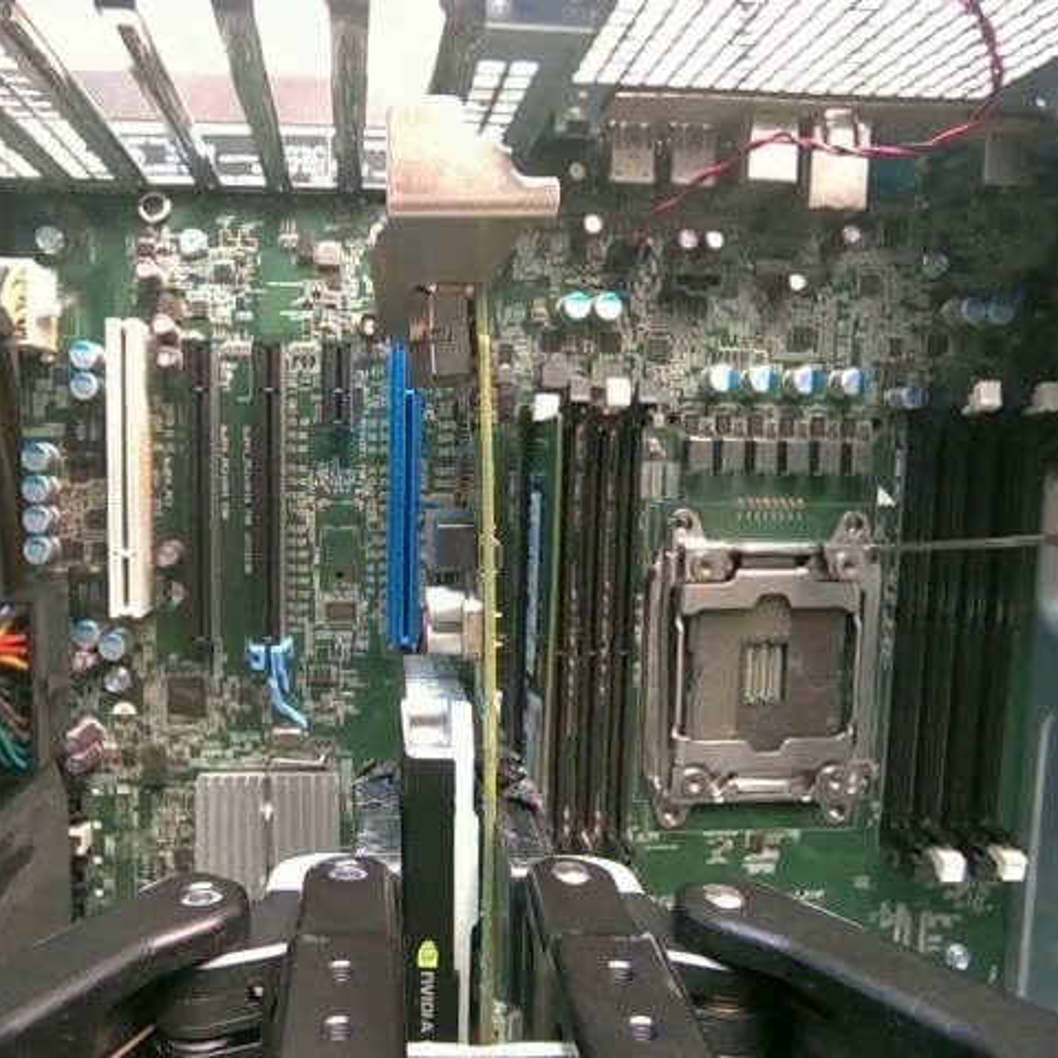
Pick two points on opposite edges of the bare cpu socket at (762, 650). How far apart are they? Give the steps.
True size ≈ 8.3 cm
Opposite edges: (760, 800), (765, 542)
Size in pixels = √((765 − 760)² + (800 − 542)²) = 258 px
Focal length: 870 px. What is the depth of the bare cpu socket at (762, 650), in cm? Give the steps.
Depth = focal length × true size / size in pixels = 870 × 8.3 / 258 = 28.0 cm
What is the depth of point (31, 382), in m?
0.26
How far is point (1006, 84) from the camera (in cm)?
22.0
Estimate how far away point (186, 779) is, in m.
0.27
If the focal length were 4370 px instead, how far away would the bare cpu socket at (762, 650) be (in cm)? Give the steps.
Depth = focal length × true size / size in pixels = 4370 × 8.3 / 258 = 140.6 cm
